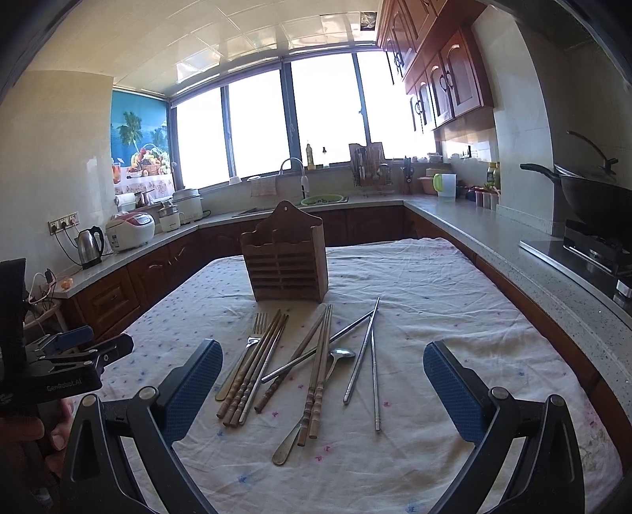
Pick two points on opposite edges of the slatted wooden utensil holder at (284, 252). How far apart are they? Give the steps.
Actual size ≈ 19.1 cm
Edge pixels: (278, 203), (288, 299)
Size in pixels = √((288 − 278)² + (299 − 203)²) = 97 px
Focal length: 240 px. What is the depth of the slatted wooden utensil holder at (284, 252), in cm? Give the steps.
Depth = focal length × actual size ÷ size in pixels = 240 × 19.1 ÷ 97 = 47.3 cm
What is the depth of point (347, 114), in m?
1.859
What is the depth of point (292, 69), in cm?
172.9
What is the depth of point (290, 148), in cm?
202.1
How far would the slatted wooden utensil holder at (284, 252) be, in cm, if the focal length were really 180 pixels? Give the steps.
Depth = focal length × actual size ÷ size in pixels = 180 × 19.1 ÷ 97 = 35.4 cm
